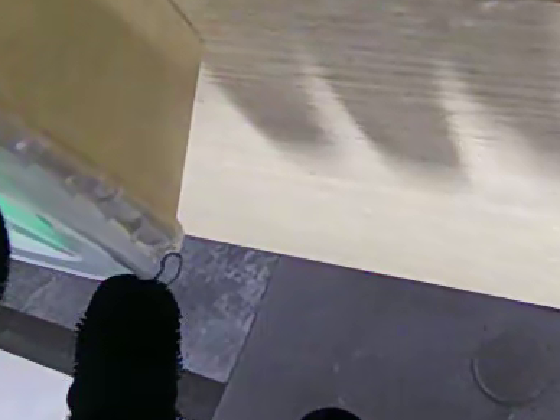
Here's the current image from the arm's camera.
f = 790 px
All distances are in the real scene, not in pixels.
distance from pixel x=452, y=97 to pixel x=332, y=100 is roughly 0.03 meters
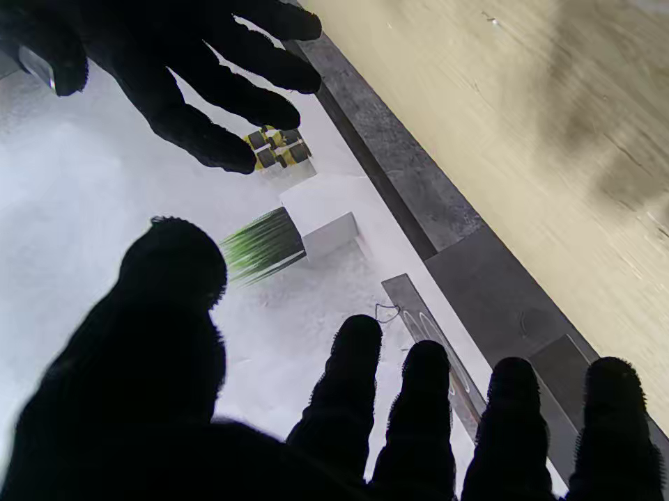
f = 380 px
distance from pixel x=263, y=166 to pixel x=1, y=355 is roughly 0.49 meters
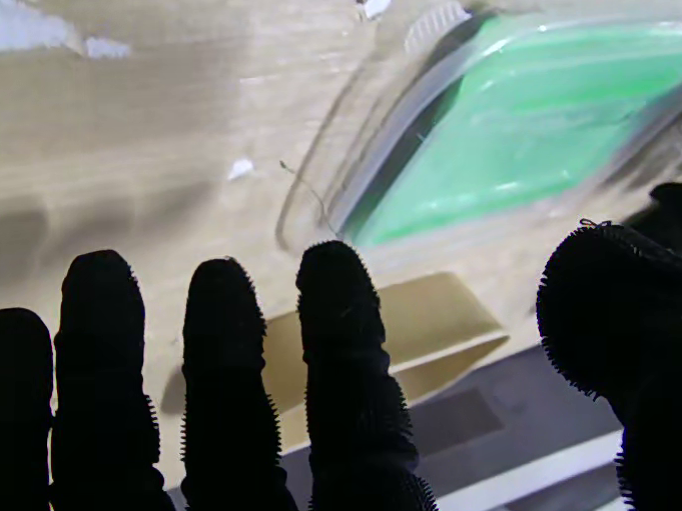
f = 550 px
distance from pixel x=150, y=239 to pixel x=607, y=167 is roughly 0.24 meters
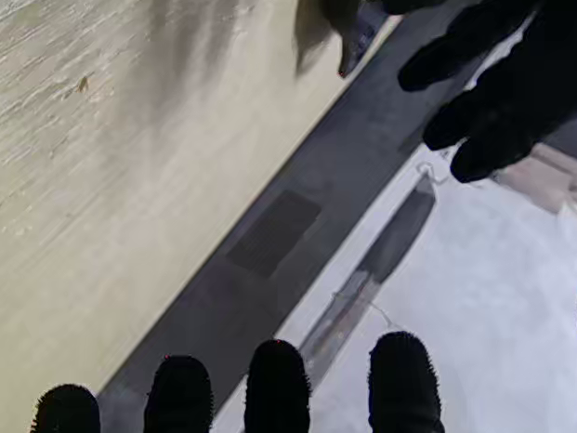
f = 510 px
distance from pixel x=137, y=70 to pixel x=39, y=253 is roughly 0.09 meters
